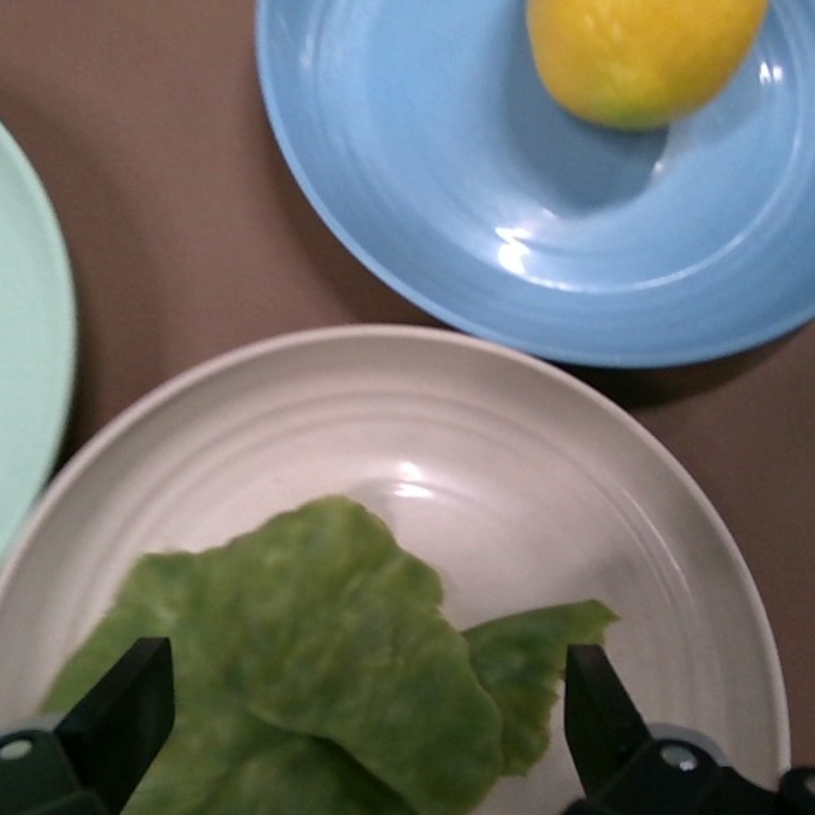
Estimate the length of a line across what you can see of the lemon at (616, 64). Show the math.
Actual span ≈ 5.0 cm
Opposite edges: (535, 64), (739, 64)
Apparent span = 739 − 535 = 204 px
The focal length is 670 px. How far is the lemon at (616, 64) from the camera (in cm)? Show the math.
Distance from the camera = focal length × actual span / apparent span = 670 × 5.0 / 204 = 16.4 cm
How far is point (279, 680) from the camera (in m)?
0.158
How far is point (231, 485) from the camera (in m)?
0.183
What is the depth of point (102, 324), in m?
0.196
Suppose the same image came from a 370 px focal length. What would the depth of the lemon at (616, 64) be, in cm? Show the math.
Distance from the camera = focal length × actual span / apparent span = 370 × 5.0 / 204 = 9.1 cm
